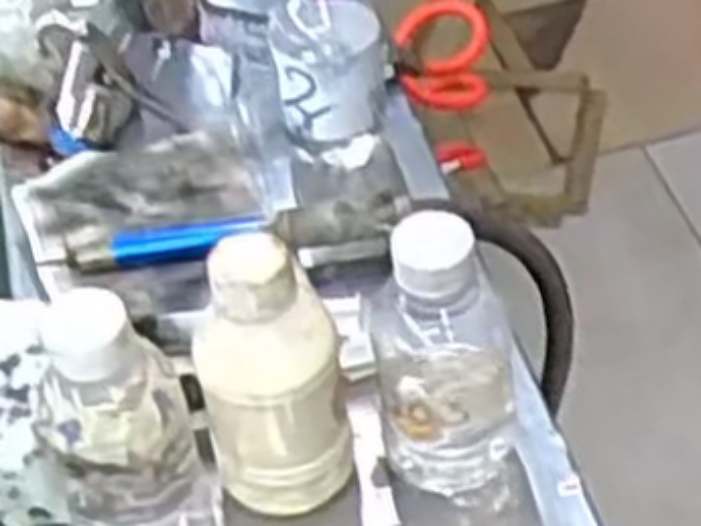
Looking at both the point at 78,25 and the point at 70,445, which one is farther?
the point at 78,25

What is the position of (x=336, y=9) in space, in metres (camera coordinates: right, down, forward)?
(-0.007, -0.134, 0.787)

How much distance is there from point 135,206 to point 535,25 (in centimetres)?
156.5

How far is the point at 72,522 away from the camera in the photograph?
0.64 metres

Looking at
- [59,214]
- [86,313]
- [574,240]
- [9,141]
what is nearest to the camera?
[86,313]

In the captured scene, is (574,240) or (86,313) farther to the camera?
(574,240)

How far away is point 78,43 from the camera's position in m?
0.81

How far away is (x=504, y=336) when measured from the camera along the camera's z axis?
65.0 cm

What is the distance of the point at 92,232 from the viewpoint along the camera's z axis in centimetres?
76.5

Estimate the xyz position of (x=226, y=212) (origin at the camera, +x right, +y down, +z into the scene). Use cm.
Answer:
(-6.3, -2.6, 76.7)

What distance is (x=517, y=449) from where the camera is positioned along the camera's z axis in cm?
66.5

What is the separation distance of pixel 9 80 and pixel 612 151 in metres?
1.29

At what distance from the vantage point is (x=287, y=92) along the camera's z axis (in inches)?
30.60

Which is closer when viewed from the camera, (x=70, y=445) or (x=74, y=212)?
(x=70, y=445)

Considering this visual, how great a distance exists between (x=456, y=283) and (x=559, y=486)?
130 mm

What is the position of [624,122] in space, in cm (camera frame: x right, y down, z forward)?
(38.4, -19.7, 206.0)

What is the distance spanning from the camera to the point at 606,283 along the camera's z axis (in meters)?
1.89

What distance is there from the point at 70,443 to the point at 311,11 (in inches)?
11.16

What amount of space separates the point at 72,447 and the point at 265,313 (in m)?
0.09

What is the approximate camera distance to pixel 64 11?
805mm

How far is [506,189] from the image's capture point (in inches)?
75.16

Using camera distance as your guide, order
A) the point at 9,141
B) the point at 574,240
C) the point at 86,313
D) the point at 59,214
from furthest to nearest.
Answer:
the point at 574,240
the point at 9,141
the point at 59,214
the point at 86,313

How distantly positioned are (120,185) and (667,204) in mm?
1320
